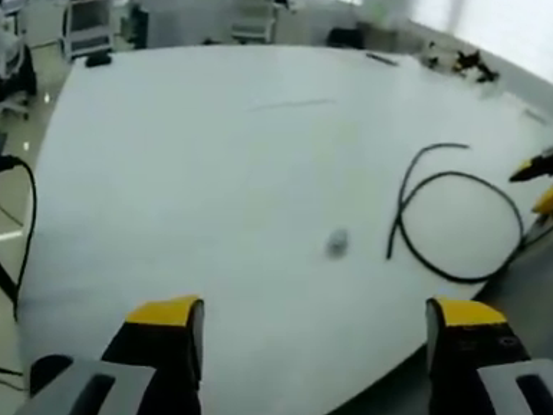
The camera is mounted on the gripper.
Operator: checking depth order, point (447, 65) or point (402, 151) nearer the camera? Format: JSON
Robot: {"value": "point (402, 151)"}
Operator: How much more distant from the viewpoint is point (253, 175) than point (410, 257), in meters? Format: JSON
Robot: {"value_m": 0.097}
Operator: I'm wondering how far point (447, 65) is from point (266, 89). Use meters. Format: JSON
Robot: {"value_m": 1.269}
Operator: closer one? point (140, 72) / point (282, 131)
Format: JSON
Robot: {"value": "point (282, 131)"}
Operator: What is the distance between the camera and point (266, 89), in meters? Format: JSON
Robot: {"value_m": 0.767}
